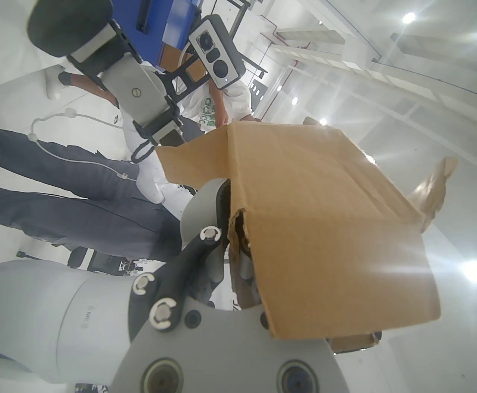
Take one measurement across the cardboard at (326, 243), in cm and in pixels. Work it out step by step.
True size ≈ 12.5 cm
Opposite edges: (243, 121), (384, 329)
Apparent size = √((384 - 243)² + (329 - 121)²) = 251 px
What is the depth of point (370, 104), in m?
4.43
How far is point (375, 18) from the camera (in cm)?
358.6
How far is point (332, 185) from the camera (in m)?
0.08
